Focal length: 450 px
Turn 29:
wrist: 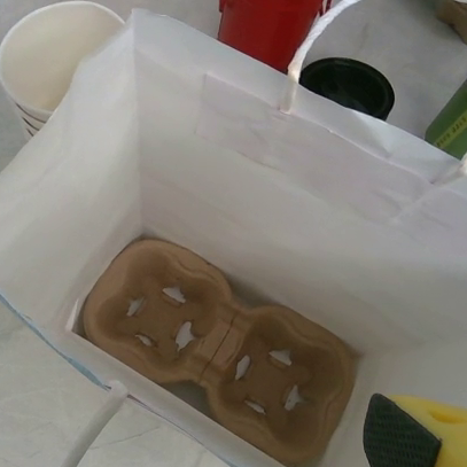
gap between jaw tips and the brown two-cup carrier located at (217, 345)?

26.6 cm

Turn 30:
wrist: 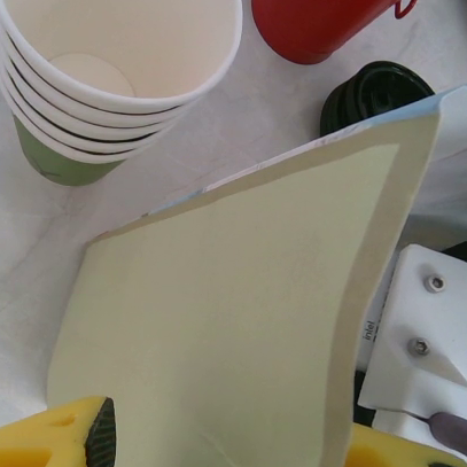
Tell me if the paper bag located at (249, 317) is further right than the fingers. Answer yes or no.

yes

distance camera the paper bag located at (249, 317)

8.5 cm

